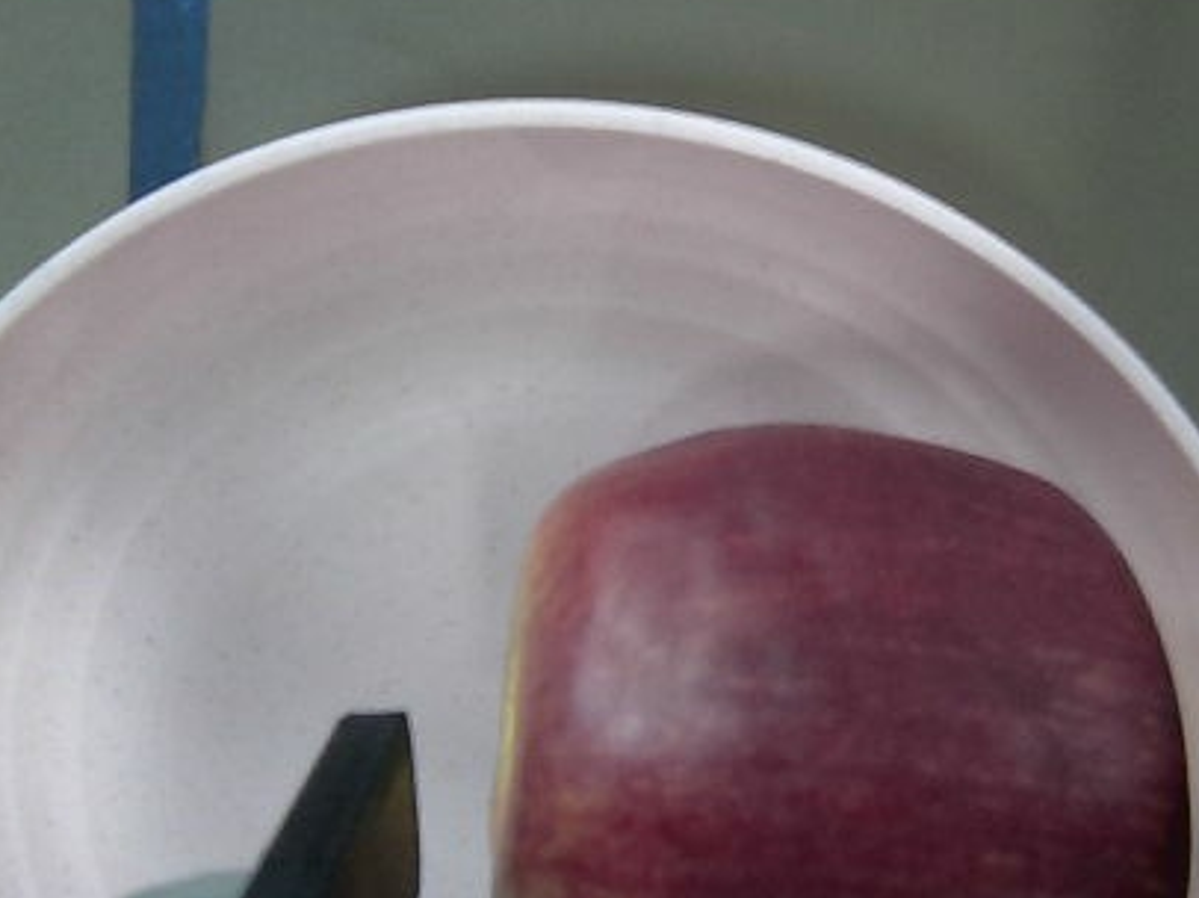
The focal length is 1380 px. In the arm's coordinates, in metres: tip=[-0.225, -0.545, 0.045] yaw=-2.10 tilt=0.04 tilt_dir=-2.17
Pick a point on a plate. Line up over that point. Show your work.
Plate: at (208, 500)
Where the gripper would land: (808, 758)
Offset right in the image ≈ -0.077 m
Offset up in the image ≈ 0.023 m
Image right, in the arm's axes = (cos(yaw), sin(yaw)) = (cos(-2.10), sin(-2.10)) = (-0.505, -0.863)
Image up, in the arm's axes = (-sin(yaw), cos(yaw)) = (0.863, -0.505)
Move = offset right * image right + offset up * image up = -0.077 * (-0.505, -0.863) + 0.023 * (0.863, -0.505) = (0.059, 0.055) m
New position = tip + move = (-0.225, -0.545) + (0.059, 0.055) = (-0.166, -0.490) m
Length of the move = sqrt(0.059^2 + 0.055^2) = 0.081 m
Lined up before the move (within 0.02 m)? 0.081 >= 0.02, so no
